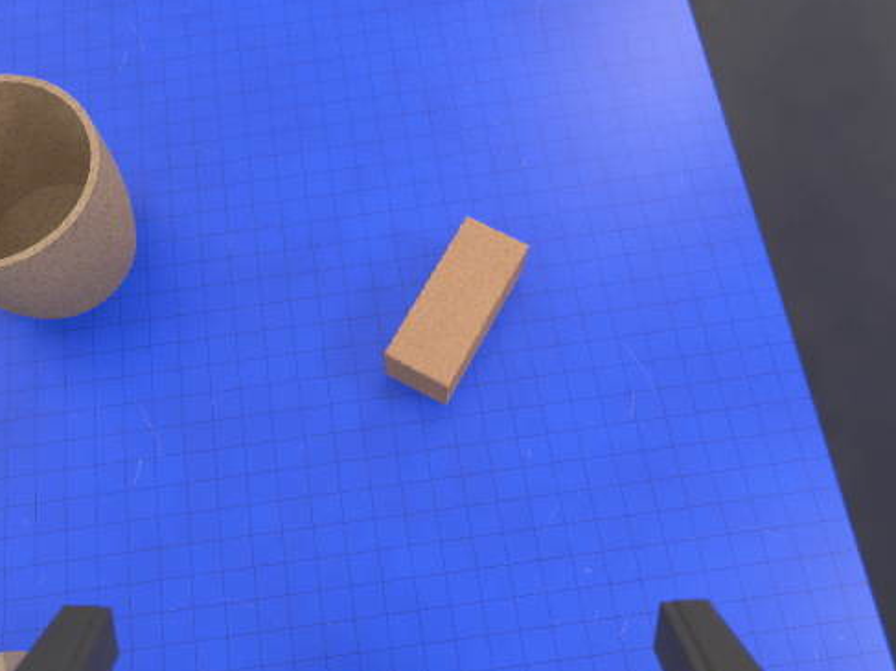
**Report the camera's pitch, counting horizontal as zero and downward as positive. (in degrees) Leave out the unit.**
69

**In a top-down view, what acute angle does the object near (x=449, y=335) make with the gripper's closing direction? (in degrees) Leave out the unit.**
60

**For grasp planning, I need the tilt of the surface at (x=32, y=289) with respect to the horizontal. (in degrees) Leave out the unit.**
87

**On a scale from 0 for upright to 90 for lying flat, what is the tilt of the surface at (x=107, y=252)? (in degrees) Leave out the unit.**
6

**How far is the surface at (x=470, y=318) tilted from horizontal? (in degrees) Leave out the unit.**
0

